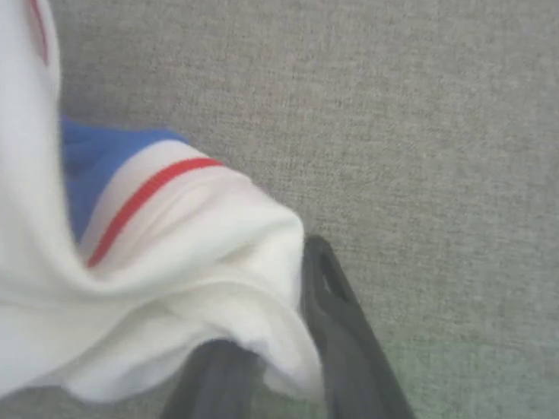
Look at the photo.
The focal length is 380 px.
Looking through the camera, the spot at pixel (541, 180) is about 0.100m away.
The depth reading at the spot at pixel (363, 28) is 0.112m.
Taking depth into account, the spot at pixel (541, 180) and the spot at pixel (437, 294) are 0.042m apart.
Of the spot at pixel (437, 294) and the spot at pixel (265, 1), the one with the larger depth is the spot at pixel (265, 1).
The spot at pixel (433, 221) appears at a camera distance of 0.099m.
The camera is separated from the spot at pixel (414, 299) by 0.095m.
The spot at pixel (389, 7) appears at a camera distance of 0.113m.
